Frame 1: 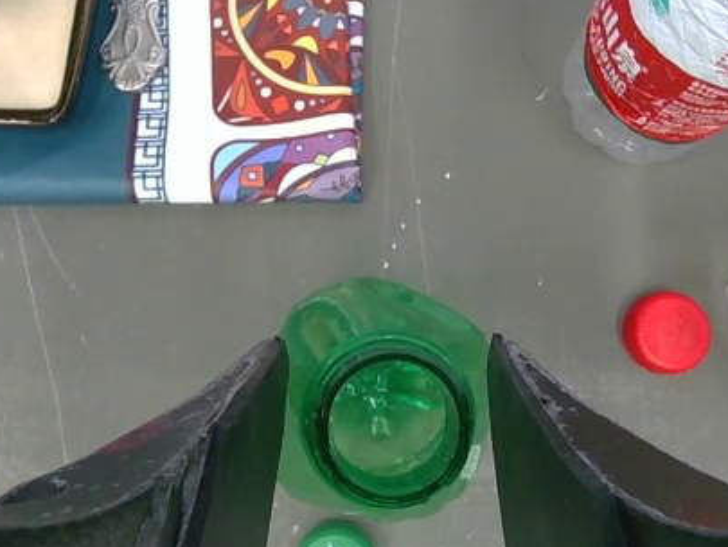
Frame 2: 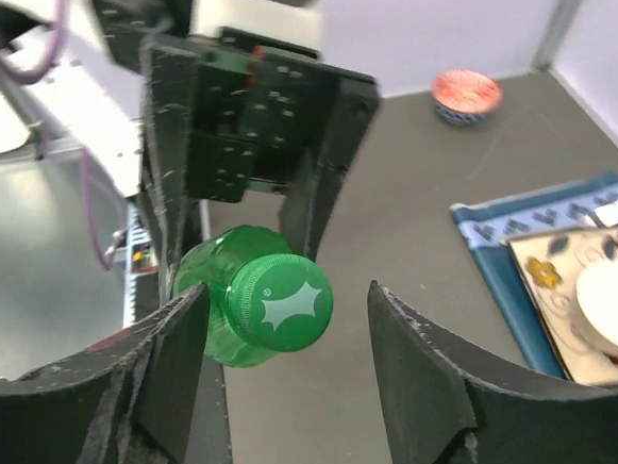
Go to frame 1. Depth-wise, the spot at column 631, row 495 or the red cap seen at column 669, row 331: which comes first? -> the spot at column 631, row 495
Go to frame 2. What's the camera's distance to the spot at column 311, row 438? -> 47.5 cm
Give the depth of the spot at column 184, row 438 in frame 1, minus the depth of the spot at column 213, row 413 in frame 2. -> -39.9 cm
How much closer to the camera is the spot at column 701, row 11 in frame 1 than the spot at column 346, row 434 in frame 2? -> 30.6 cm
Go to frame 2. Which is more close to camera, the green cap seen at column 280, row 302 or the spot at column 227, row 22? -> the green cap seen at column 280, row 302
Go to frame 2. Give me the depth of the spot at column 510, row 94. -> 81.1 cm
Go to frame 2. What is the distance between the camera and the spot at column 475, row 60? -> 85.9 cm
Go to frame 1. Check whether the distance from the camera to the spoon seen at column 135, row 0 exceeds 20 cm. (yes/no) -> yes
